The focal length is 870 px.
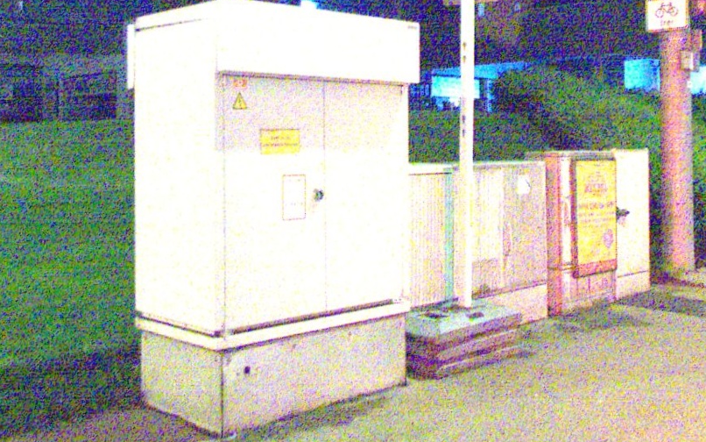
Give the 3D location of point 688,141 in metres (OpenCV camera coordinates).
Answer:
(3.91, -0.91, 10.31)

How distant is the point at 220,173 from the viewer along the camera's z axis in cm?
385

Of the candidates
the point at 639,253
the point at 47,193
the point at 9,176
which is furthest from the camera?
the point at 9,176

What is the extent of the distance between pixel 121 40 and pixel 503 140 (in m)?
43.1

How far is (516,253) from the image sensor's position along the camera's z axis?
20.2 ft

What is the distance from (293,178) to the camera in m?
4.17

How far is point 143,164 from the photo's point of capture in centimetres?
429

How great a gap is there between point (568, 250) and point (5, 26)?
156 feet

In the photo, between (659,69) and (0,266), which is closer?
(0,266)

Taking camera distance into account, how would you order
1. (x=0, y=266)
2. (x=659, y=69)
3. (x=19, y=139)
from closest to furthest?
(x=0, y=266) < (x=19, y=139) < (x=659, y=69)

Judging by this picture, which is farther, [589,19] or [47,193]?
[589,19]

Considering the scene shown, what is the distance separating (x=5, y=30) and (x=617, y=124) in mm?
43702

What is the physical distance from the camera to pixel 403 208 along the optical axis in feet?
15.5

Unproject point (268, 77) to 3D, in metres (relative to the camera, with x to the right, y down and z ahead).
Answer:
(-0.40, -0.64, 4.01)

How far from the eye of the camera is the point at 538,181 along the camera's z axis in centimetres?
636

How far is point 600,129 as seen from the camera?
11.9 metres

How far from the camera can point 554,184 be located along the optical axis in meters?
6.70

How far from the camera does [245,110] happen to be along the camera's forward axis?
395 centimetres

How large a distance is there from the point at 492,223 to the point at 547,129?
30.8 ft

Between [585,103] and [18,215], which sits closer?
[18,215]

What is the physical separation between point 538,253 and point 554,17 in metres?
42.9

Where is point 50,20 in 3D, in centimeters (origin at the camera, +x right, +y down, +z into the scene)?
(-2163, -1368, 6018)

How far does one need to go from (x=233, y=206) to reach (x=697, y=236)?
6102 mm
